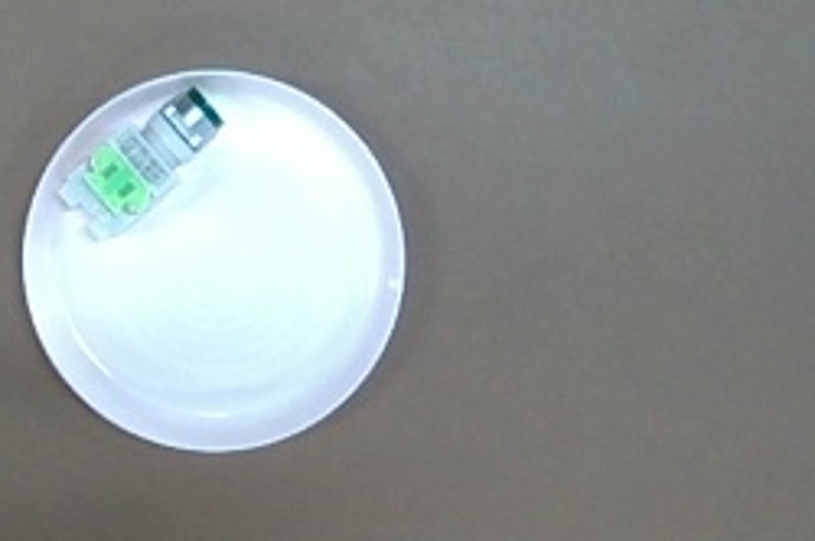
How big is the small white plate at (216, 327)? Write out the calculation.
True size: about 18.4 cm
Opposite edges: (213, 73), (213, 451)
Size in pixels = 451 - 73 = 378 px
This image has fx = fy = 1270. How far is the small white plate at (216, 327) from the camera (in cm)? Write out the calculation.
Depth = focal length * true size / size in pixels = 1270 * 18.4 / 378 = 61.8 cm
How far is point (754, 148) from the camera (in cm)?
61.4
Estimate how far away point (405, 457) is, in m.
0.64
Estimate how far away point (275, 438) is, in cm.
62.1
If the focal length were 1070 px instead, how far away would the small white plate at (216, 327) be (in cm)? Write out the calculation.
Depth = focal length * true size / size in pixels = 1070 * 18.4 / 378 = 52.1 cm
